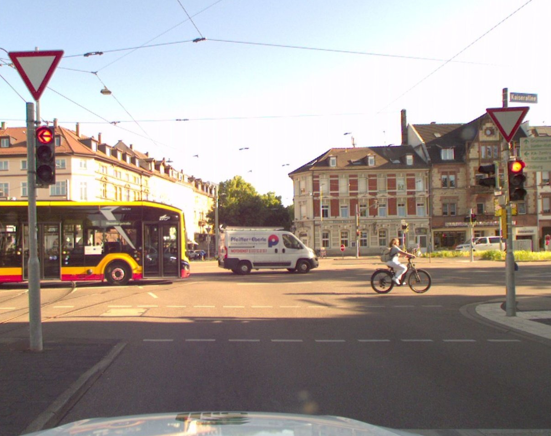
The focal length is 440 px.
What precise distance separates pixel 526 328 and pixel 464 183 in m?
57.4

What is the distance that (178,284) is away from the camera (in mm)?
16310

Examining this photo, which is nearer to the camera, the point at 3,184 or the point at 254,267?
the point at 254,267

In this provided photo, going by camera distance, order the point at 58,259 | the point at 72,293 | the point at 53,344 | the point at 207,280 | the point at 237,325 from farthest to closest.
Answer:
1. the point at 207,280
2. the point at 58,259
3. the point at 72,293
4. the point at 237,325
5. the point at 53,344

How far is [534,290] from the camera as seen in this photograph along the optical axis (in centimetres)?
1470

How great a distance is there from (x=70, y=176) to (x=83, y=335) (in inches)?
2128

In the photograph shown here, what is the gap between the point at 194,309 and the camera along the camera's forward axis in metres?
9.75

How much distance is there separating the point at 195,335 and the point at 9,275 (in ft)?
37.1

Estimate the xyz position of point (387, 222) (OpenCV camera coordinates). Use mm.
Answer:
(13784, 651, 60430)

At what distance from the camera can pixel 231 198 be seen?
66375 mm

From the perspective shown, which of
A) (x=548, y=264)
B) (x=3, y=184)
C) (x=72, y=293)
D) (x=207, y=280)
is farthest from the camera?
(x=3, y=184)

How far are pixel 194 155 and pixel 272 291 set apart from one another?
850 centimetres

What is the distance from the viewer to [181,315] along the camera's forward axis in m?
8.94

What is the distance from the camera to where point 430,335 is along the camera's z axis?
7732 mm

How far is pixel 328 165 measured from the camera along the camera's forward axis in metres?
60.6

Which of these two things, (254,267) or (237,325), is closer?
(237,325)

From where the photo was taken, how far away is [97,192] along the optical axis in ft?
189

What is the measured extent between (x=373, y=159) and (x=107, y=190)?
36482 millimetres

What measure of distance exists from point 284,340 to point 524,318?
5246mm

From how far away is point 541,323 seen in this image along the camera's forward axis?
8770 millimetres

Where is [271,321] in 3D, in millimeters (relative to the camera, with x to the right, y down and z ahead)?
(-152, 2010, 8622)

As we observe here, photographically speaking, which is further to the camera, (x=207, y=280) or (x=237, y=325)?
(x=207, y=280)

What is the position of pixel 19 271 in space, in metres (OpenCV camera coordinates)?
(-10.32, 2.10, 16.21)
